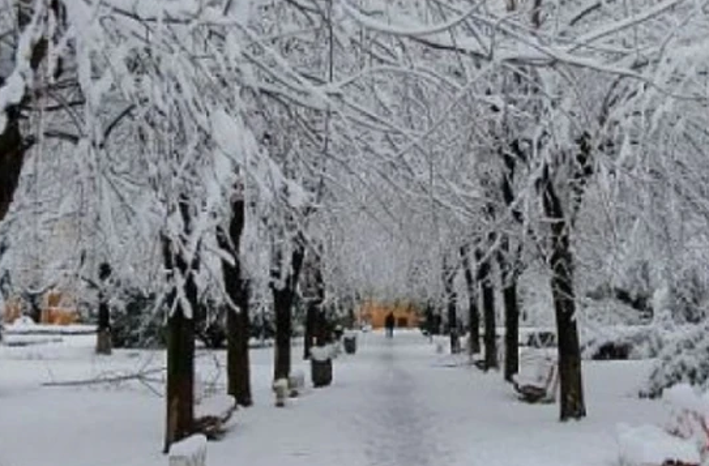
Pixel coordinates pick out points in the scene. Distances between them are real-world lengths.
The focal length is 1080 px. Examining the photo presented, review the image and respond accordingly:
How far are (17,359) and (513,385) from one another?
74.3ft

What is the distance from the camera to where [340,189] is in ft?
23.3

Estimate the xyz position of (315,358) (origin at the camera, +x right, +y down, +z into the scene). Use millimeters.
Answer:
(-991, 3175, 27405)

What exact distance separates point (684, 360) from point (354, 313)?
1881 inches

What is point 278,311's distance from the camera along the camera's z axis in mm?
25346

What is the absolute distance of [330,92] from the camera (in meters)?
4.45

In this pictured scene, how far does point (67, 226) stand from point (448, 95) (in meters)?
5.62

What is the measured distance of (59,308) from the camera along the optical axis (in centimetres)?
6149

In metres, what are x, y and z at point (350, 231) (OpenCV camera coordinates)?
(-0.05, -0.02, 15.04)

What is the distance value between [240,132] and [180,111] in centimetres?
37

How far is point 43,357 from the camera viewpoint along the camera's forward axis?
39.7 metres

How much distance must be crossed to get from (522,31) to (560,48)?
194mm

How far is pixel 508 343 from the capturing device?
997 inches

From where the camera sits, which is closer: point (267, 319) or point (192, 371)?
point (192, 371)

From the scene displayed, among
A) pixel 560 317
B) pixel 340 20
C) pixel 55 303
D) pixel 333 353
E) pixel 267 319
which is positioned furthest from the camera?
pixel 55 303

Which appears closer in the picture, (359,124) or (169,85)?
(169,85)

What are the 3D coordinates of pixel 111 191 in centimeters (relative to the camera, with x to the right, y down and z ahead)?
(-133, -23, 590)

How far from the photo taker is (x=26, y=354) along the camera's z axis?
136ft

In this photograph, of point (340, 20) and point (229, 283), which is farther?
point (229, 283)

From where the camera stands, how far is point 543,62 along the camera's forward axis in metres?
5.09

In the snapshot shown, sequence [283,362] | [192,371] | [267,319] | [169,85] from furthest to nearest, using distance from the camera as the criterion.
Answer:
[267,319] → [283,362] → [192,371] → [169,85]

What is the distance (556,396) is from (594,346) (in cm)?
1746

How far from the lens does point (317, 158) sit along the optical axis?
20.8 feet
